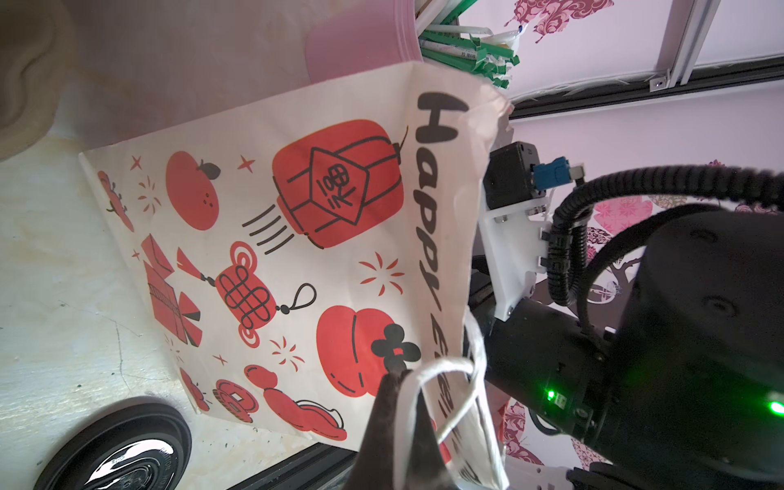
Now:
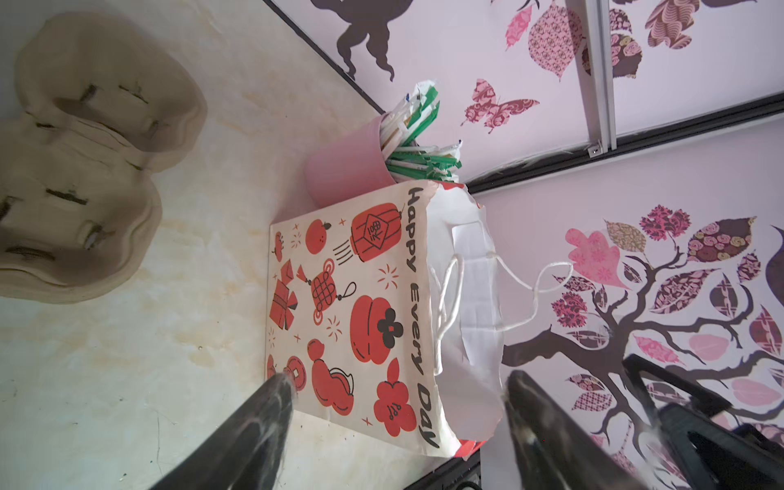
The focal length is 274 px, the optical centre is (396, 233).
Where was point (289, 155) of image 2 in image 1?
[286, 19]
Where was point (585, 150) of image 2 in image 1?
[646, 81]
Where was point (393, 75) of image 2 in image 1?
out of view
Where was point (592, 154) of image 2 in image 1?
[653, 88]
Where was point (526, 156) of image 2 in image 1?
[571, 82]
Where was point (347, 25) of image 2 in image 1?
out of view
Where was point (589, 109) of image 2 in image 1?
[674, 23]
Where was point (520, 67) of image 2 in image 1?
out of view
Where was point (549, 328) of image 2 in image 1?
hidden
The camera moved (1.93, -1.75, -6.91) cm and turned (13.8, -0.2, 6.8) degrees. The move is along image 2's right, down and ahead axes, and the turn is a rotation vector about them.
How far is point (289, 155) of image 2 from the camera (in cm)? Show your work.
Match in image 1: (286, 19)
Lens distortion: small, but non-square pixels can throw off triangulation
Estimated depth ≈ 42.4 cm
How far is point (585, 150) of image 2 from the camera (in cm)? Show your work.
Match in image 1: (646, 81)
Lens distortion: small, but non-square pixels can throw off triangulation
Estimated depth ≈ 79.1 cm
